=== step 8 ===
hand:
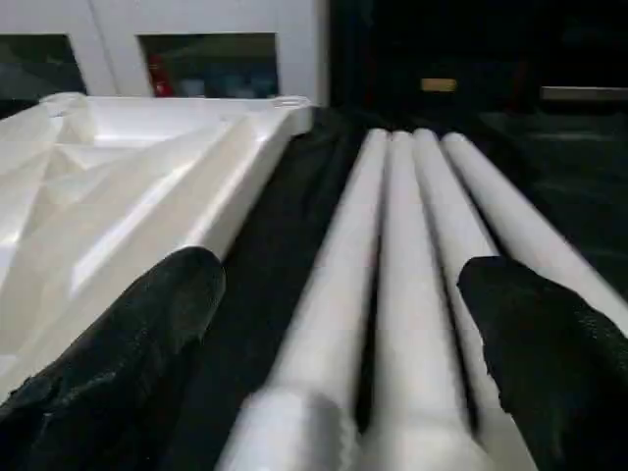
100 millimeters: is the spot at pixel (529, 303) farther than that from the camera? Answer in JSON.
{"estimate": false}

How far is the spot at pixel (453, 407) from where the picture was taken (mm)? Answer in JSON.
{"estimate_mm": 148}

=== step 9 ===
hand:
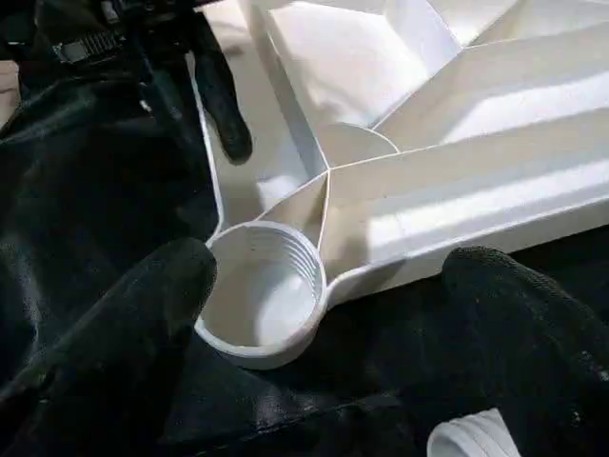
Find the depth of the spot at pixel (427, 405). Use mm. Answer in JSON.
{"estimate_mm": 144}

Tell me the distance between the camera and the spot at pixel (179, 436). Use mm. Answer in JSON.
{"estimate_mm": 132}

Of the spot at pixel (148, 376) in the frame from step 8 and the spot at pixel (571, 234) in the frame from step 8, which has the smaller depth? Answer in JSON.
{"estimate": "spot at pixel (148, 376) in the frame from step 8"}

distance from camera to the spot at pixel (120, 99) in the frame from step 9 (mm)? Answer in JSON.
{"estimate_mm": 220}

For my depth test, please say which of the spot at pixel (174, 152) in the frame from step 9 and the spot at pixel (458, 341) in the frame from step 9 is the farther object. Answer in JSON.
{"estimate": "spot at pixel (174, 152) in the frame from step 9"}

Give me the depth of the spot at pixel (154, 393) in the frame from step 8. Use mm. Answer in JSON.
{"estimate_mm": 67}

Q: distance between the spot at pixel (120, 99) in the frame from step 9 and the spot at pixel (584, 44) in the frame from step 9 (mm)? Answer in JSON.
{"estimate_mm": 310}

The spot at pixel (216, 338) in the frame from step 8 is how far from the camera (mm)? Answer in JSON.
{"estimate_mm": 251}

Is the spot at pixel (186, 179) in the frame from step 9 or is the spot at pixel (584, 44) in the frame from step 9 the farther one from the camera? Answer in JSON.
{"estimate": "spot at pixel (584, 44) in the frame from step 9"}

